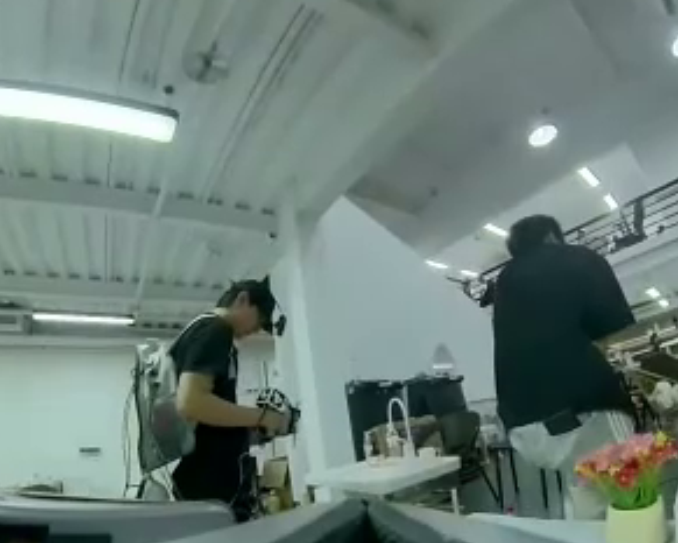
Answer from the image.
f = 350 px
Prompt: Estimate how far point (311, 222) lies from point (96, 127) in the physical scene. In m, please. Use a full sentence.
Response: The segment joining point (96, 127) and point (311, 222) has a length of 1.59 m.

Prompt: Measure how far point (658, 222) and point (243, 210) are from each other. In m, please. Tell me briefly.
Response: Point (658, 222) and point (243, 210) are 6.76 m apart.

Prompt: What's the distance to point (96, 127) from the camera position, in m? Tell me briefly.
Response: In camera coordinates, point (96, 127) has a depth of 1.56 m.

Prompt: how far away is point (243, 210) from the camera in this shot
In m, please. Tell me briefly.
Response: The picture puts point (243, 210) at a depth of 2.97 m.

Prompt: From this vantage point, how far off is point (669, 175), in m? Use a full sentence.
Response: Seen from the camera, point (669, 175) lies at a depth of 4.79 m.

Prompt: For point (311, 222) and point (658, 222), which is farther from the camera? Use a full sentence.
Response: Of point (311, 222) and point (658, 222), the more remote from the camera is point (658, 222).

